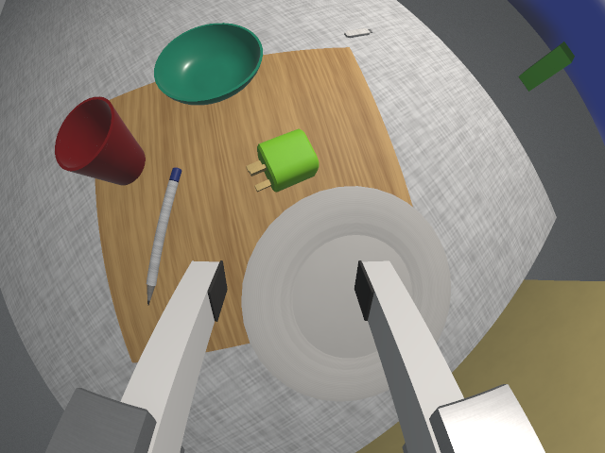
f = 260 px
Distance of the plate at (319, 293) from the lens in inches? Reply in plain English.
The distance between the camera and the plate at (319, 293) comes out to 9.9 inches.
Can you measure the plug at (357, 32) to the plate at (319, 293) in inches? Reply in plain English.
A string stretched from the plug at (357, 32) to the plate at (319, 293) would measure 14.2 inches.
Which has the larger depth value, the cup at (89, 137) or point (498, 264)? Reply in plain English.
Measured from the camera, the farther of the cup at (89, 137) and point (498, 264) is point (498, 264).
